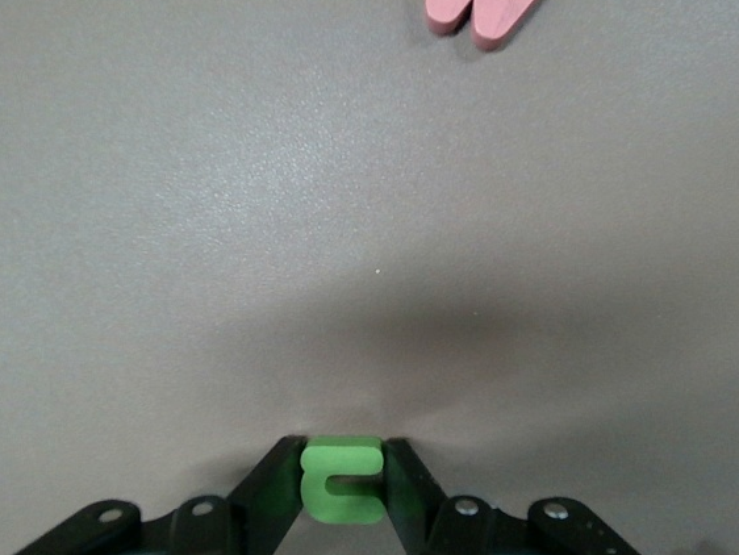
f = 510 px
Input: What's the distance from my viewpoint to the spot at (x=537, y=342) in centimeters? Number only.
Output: 14.8
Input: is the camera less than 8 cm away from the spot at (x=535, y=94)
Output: No.
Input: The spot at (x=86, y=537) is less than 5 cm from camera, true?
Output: No.
